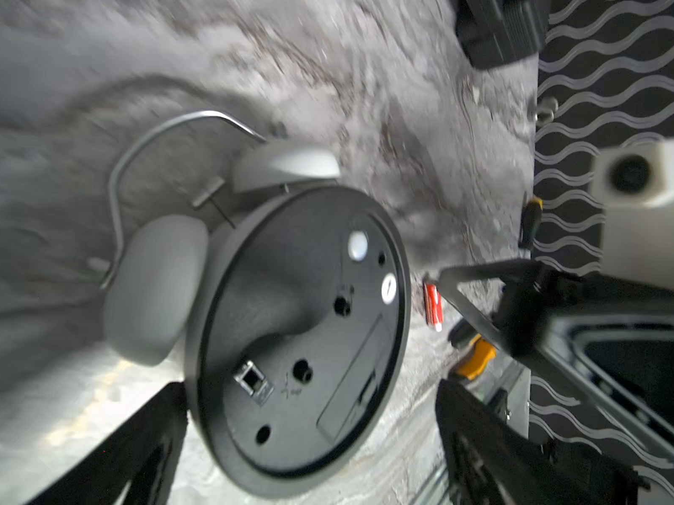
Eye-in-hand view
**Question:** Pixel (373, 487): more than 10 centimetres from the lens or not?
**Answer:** Yes.

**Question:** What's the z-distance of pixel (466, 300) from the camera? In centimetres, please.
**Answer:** 22.2 centimetres.

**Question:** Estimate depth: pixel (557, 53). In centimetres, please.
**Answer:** 57.1 centimetres.

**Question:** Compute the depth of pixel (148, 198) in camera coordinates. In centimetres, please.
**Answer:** 11.1 centimetres.

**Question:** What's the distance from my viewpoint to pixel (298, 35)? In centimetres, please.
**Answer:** 15.6 centimetres.

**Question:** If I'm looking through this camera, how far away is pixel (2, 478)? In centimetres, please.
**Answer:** 8.9 centimetres.

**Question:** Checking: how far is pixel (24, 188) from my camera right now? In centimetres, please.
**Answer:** 8.4 centimetres.

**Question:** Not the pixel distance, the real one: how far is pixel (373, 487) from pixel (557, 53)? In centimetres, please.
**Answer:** 75.2 centimetres.

